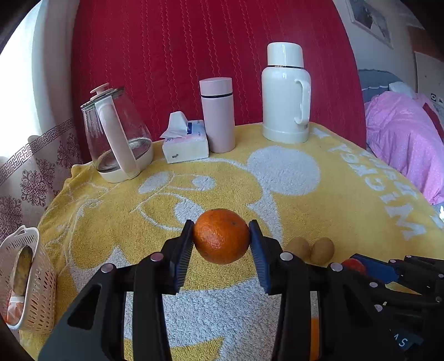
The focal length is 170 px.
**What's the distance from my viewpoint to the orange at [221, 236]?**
Its depth is about 9.9 cm.

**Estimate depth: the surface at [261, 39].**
Close to 60.3 cm.

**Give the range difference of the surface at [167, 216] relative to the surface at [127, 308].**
Looks like 10.7 cm.

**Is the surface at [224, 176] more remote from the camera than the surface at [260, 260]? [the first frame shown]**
yep

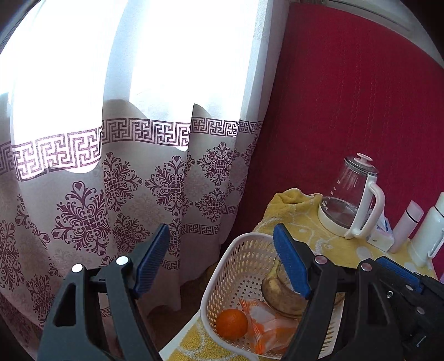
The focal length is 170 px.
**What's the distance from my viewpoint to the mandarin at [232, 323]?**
Roughly 13.4 cm from the viewpoint.

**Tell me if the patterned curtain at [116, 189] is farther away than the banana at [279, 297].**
yep

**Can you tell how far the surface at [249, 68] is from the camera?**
Somewhere near 53.8 cm.

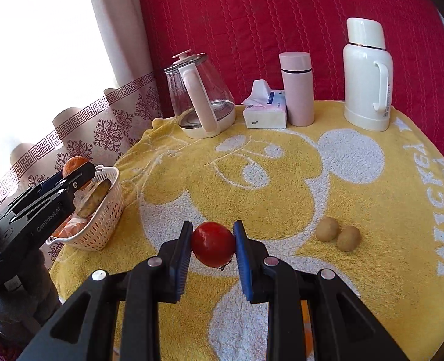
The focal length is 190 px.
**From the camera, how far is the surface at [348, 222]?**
18.8 cm from the camera.

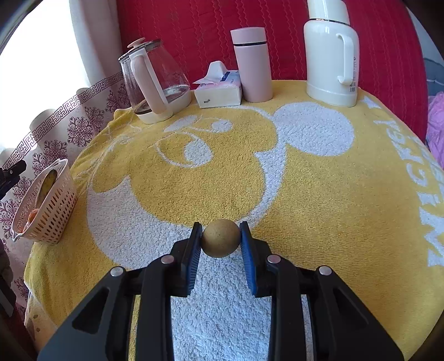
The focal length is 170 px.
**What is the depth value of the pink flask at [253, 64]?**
25.3 cm or so.

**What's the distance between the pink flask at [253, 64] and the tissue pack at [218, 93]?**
Best guess: 9.1 cm.

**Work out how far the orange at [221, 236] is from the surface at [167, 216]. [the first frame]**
roughly 14.6 cm

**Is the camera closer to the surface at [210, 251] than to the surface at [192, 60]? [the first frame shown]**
yep

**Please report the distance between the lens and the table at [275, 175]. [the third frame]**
The camera is 28.1 cm from the table at [275, 175].

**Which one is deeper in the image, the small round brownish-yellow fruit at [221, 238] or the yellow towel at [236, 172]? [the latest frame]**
Farther: the yellow towel

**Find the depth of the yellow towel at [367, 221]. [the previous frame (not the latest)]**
About 17.8 cm from the camera.

